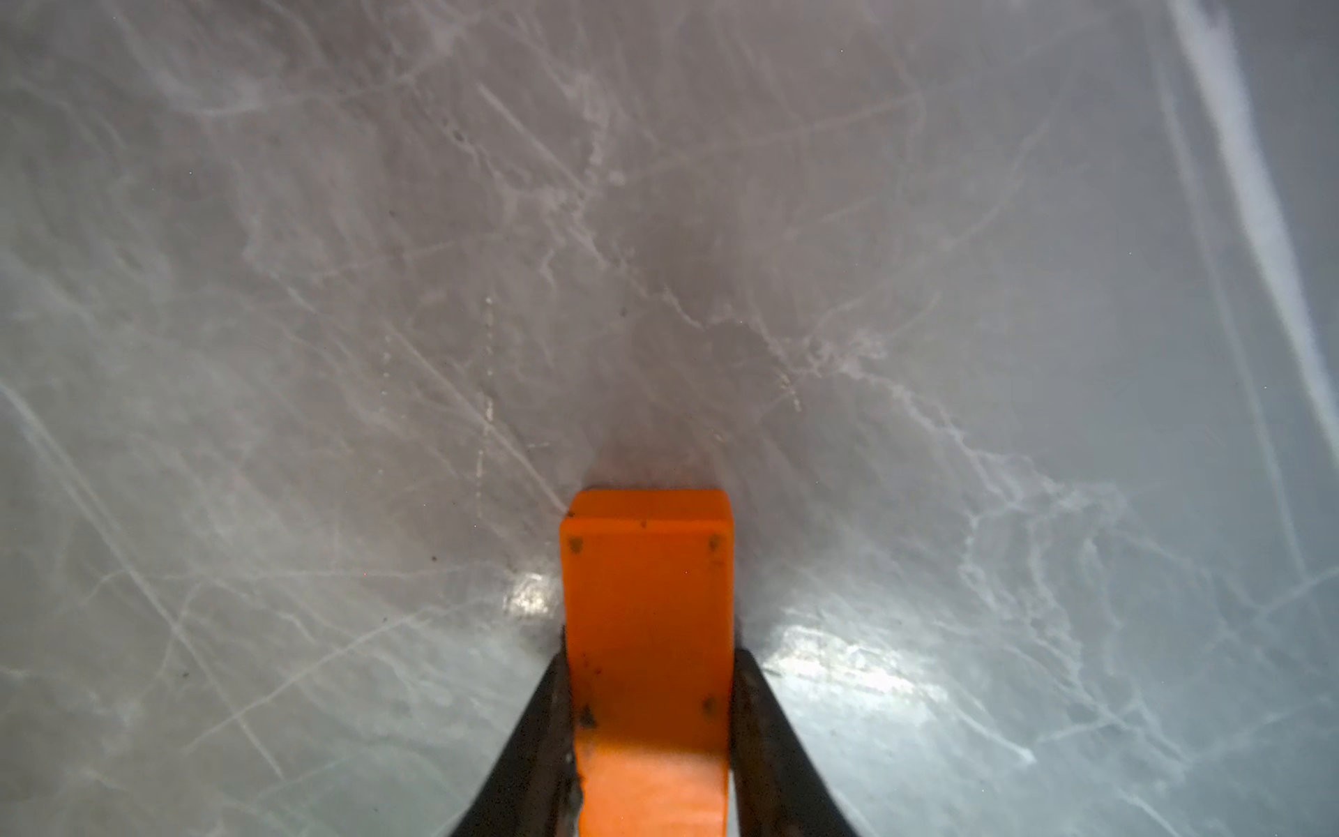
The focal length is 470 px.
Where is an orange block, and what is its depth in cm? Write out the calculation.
Location: (648, 545)
Edges: (569, 663), (732, 663)
Span in the image = 732 - 569 = 163 px
Real span ≈ 2.8 cm
Distance = focal length × real span / span in the image = 470 × 2.8 / 163 = 8.1 cm
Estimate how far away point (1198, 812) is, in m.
0.096
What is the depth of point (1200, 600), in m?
0.086
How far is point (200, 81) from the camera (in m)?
0.079
